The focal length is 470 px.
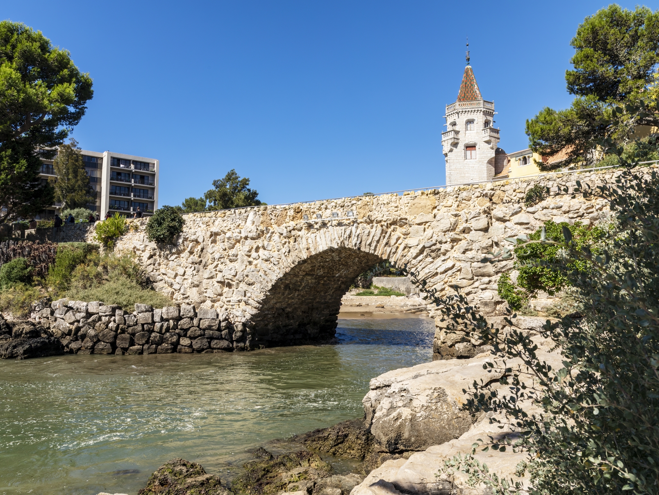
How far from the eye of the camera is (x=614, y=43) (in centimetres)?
1917

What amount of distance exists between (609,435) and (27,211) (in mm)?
24656

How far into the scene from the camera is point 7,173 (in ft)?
64.4

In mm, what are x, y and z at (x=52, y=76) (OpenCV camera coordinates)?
(-12790, -7872, 21278)

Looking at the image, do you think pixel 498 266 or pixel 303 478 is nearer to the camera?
pixel 303 478

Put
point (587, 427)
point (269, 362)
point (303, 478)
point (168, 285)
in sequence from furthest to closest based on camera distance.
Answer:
point (168, 285) → point (269, 362) → point (303, 478) → point (587, 427)

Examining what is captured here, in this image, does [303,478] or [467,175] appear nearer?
[303,478]

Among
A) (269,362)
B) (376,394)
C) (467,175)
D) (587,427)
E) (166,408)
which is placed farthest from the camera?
(467,175)

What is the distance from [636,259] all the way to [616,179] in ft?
1.18

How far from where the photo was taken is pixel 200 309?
15140 millimetres

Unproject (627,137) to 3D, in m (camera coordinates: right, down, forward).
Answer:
(1.29, -0.47, 2.05)

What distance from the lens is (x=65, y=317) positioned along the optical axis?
14.3m

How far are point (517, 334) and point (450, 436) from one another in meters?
3.37

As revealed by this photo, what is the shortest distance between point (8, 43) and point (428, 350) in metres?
22.0

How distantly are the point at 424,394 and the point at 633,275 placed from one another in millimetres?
3594

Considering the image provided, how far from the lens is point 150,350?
14.3 m

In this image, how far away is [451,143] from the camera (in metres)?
41.2

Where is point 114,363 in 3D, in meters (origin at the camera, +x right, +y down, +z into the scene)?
(-5.97, 3.21, 12.88)

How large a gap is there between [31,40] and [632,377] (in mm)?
25806

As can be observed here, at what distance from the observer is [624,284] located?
160 centimetres

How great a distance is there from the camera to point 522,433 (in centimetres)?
219

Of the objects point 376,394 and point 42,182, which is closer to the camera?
point 376,394

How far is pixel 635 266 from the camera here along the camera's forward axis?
2.33 m
